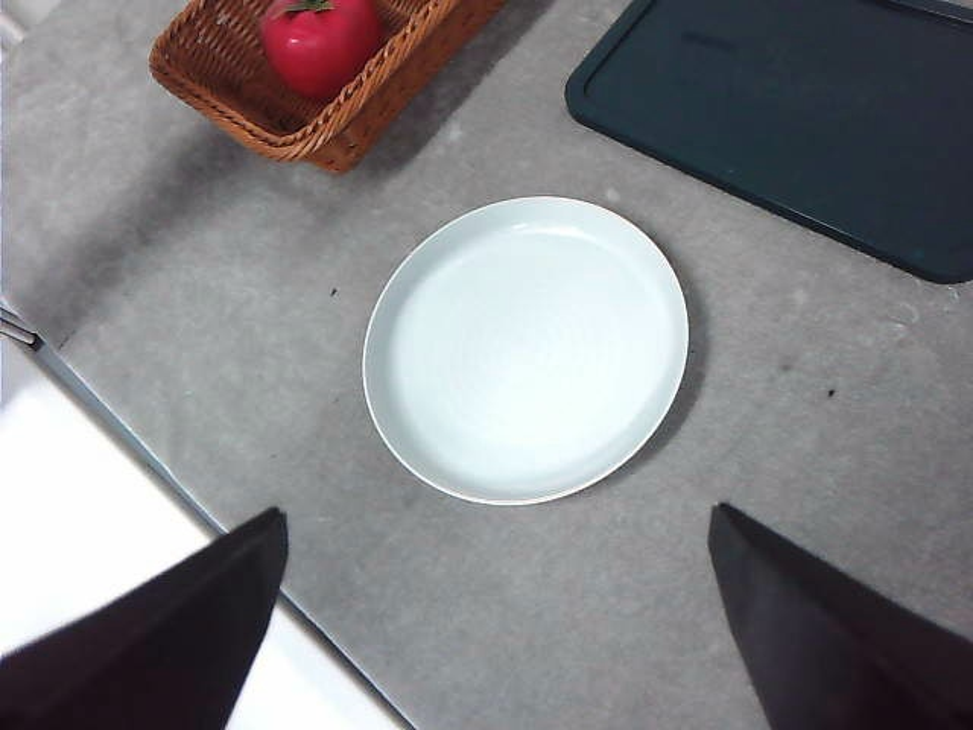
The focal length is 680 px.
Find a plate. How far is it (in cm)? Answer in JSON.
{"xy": [525, 347], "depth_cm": 39.4}
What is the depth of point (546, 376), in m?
0.38
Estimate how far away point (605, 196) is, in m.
0.42
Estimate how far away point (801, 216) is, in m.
0.37
